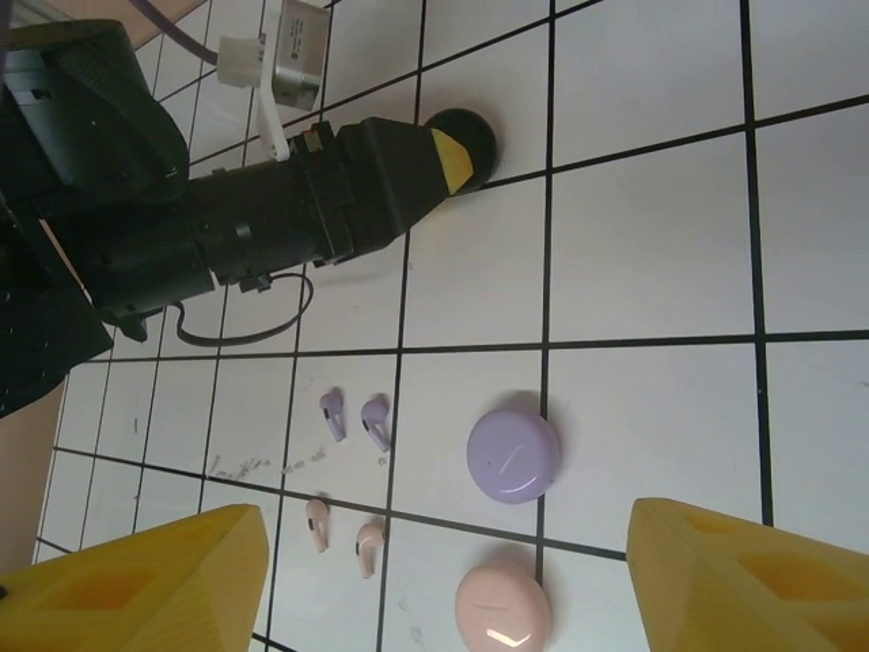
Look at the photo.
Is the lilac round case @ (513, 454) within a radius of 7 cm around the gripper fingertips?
no
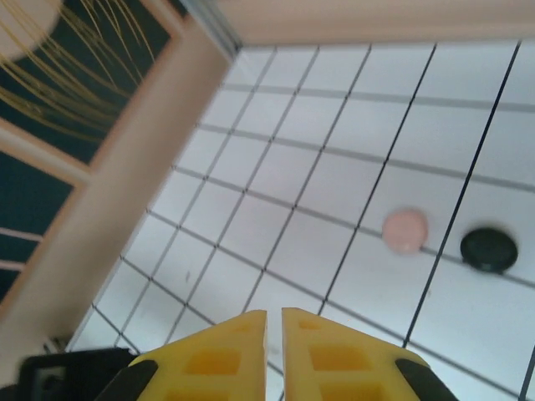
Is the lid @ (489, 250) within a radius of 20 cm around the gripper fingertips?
no
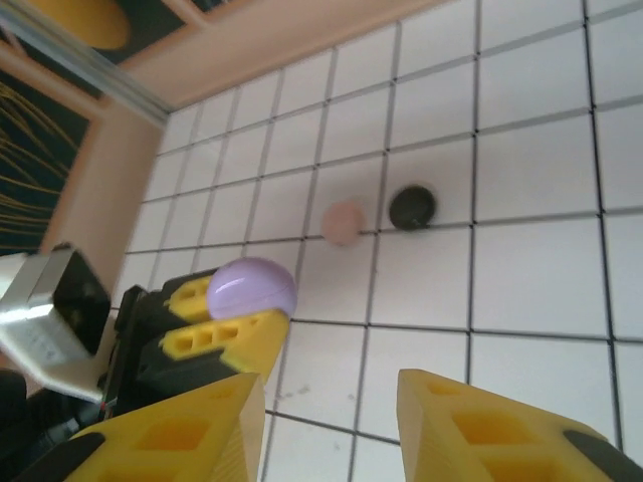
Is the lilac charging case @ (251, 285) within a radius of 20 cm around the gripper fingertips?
yes
